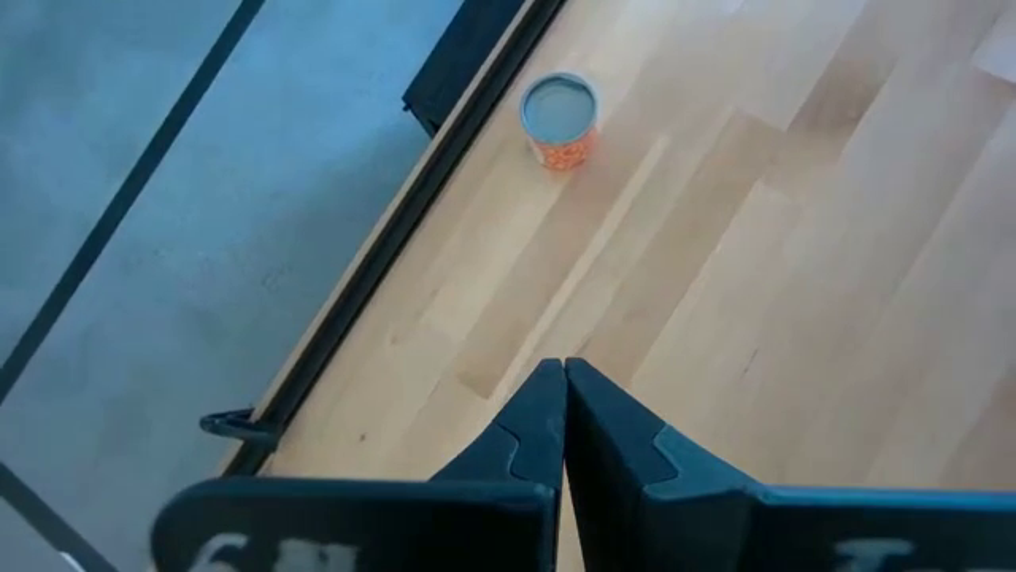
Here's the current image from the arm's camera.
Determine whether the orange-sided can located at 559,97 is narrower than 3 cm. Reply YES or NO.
NO
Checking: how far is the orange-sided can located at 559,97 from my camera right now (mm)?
Around 432 mm
